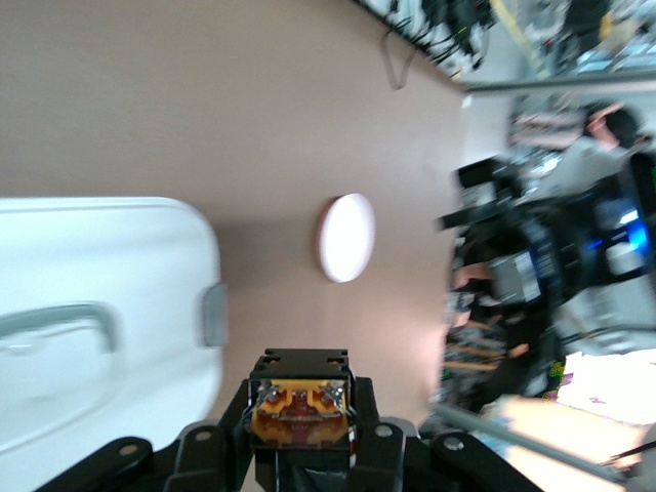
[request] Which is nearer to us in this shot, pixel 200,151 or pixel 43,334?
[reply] Pixel 43,334, by the look of it.
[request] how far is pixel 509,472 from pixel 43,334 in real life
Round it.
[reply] That's roughly 12 inches.
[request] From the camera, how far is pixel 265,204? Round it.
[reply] I'd say 26 inches.
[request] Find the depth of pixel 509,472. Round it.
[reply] Roughly 4 inches from the viewpoint.
